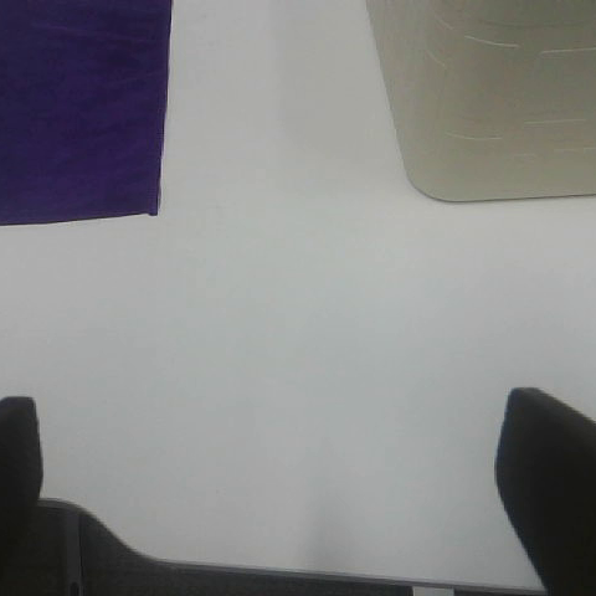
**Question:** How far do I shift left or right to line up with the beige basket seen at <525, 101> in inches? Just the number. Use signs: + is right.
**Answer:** +6

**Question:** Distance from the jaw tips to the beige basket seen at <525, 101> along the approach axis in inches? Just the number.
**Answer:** 10

